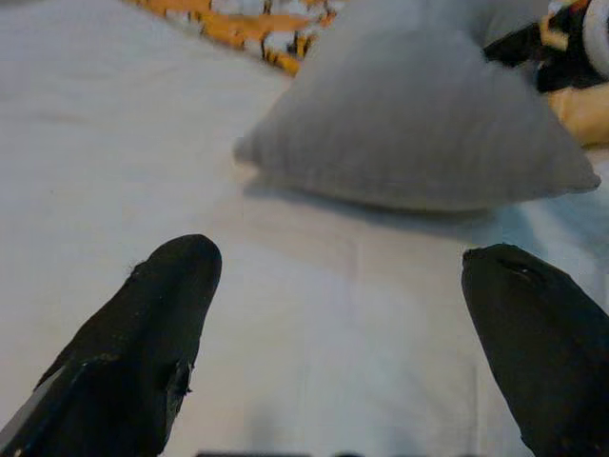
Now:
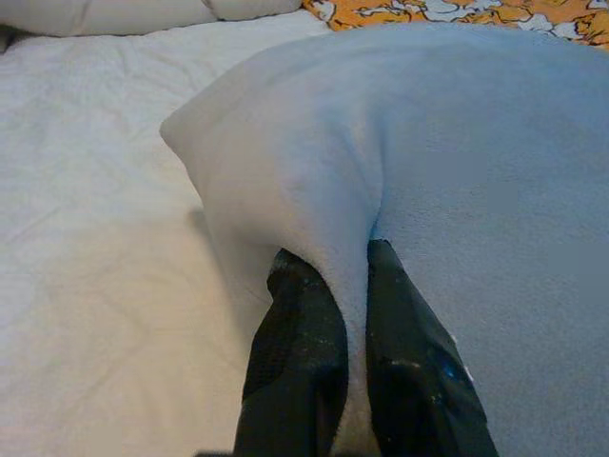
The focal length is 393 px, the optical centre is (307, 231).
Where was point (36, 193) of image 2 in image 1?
out of view
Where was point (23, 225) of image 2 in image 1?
out of view
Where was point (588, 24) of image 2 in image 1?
out of view
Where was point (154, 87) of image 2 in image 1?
out of view
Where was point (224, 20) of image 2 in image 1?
out of view
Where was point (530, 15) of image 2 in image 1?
out of view
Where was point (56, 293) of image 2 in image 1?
out of view
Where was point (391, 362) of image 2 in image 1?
on the gripper
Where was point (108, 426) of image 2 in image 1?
out of view
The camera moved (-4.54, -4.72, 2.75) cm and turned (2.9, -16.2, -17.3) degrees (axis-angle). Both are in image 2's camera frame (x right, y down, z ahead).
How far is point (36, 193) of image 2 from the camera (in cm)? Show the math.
In image 1: out of view, so can't triangulate
Depth by eye ≈ 45.5 cm
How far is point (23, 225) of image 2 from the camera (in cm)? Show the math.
In image 1: out of view, so can't triangulate
Depth by eye ≈ 41.4 cm
